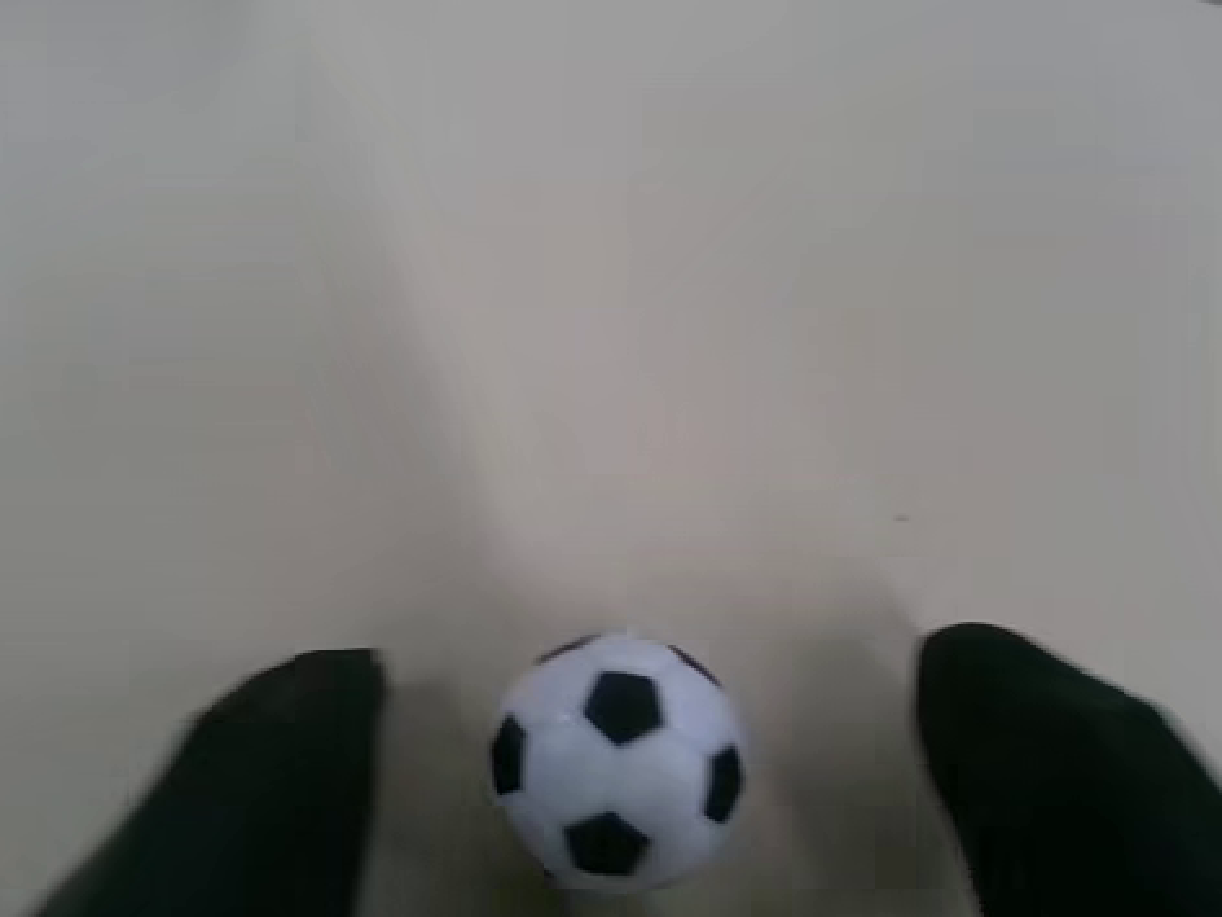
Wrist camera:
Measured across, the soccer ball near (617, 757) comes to 0.021 metres.
